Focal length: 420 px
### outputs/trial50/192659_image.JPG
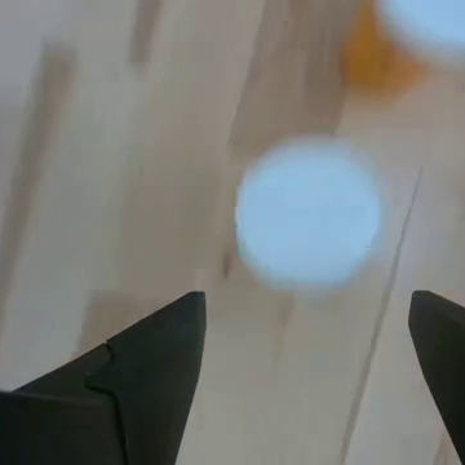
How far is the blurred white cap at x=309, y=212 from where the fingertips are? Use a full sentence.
The blurred white cap at x=309, y=212 is located 1.2 in from the end effector's fingertips.
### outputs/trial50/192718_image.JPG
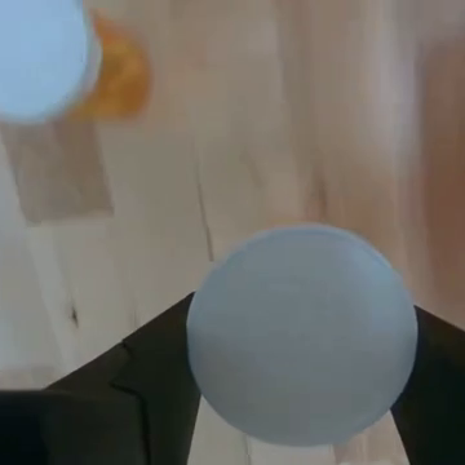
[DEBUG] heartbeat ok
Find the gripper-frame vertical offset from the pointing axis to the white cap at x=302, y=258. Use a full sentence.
The TCP, moving up or down in the tool frame to center on the white cap at x=302, y=258, needs to go 1.0 in up.
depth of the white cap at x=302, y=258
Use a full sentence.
Looking through the camera, the white cap at x=302, y=258 is about 3.0 in away.
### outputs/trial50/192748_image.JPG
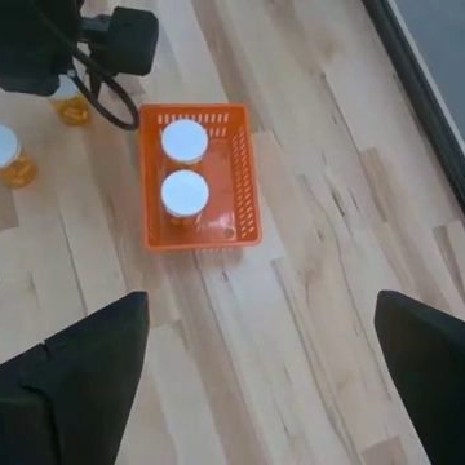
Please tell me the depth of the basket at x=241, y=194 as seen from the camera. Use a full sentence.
The z-distance from the camera to the basket at x=241, y=194 is 17.7 in.
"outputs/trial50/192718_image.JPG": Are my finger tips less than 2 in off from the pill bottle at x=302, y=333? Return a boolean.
True
